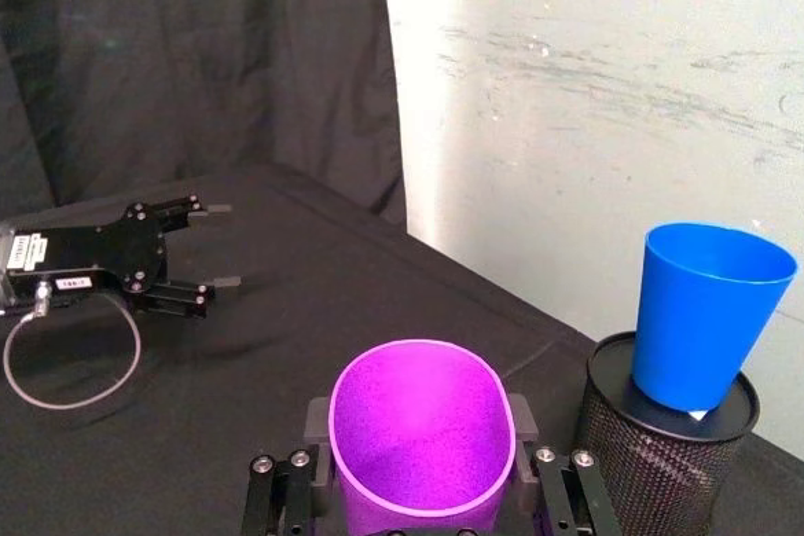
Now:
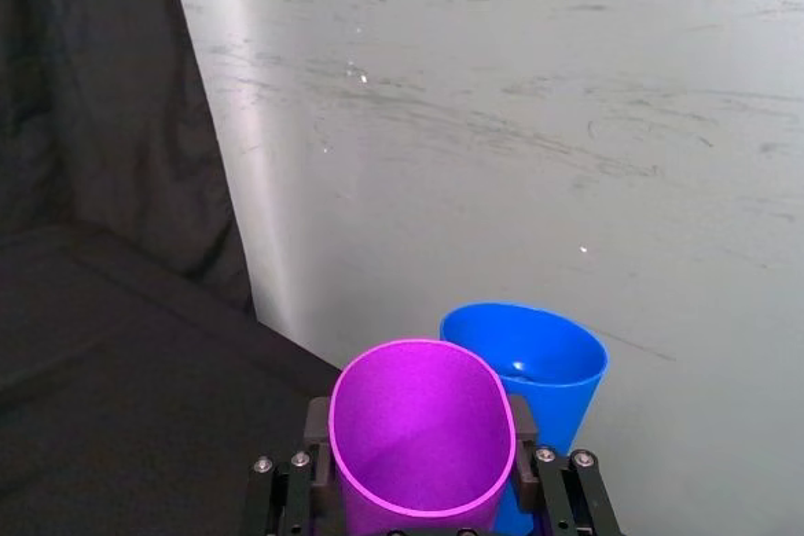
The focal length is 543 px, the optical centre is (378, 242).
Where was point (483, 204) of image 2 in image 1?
[652, 174]
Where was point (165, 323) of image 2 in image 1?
[363, 245]
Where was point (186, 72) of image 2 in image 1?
[379, 39]
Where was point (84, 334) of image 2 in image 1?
[299, 246]
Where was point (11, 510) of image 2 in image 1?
[271, 354]
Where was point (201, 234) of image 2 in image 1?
[372, 186]
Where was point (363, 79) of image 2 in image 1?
[544, 51]
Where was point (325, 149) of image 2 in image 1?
[495, 117]
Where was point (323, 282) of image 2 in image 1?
[474, 243]
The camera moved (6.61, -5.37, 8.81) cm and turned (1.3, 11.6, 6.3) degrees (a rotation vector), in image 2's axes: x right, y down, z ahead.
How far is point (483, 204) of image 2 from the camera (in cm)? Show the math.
Match in image 1: (652, 174)
Lens distortion: small
Corrected for the turn = (652, 174) rotated by (-1.3, -11.6, -6.3) degrees = (517, 169)
Shift in y = 169 - 204 = -35 px
Pixels from centre = 169 - 242 = -73 px
Depth = (focal length · move down - pixels from centre · move ahead) / shift = (543 · (-5.37) - (-73) · 8.81) / (-35) = (-2915.91 - (-643.13)) / (-35) = -2272.78 / (-35) = 64.9 cm
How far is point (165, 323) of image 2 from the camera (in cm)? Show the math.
Match in image 1: (363, 245)
Lens distortion: small
Corrected for the turn = (363, 245) rotated by (-1.3, -11.6, -6.3) degrees = (252, 265)
Shift in x = 252 - 165 = 87 px
Pixels from centre = 252 - 378 = -126 px
Depth = (focal length · move right - pixels from centre · move ahead) / shift = (543 · 6.61 - (-126) · 8.81) / 87 = (3589.23 - (-1110.06)) / 87 = 4699.29 / 87 = 54.0 cm
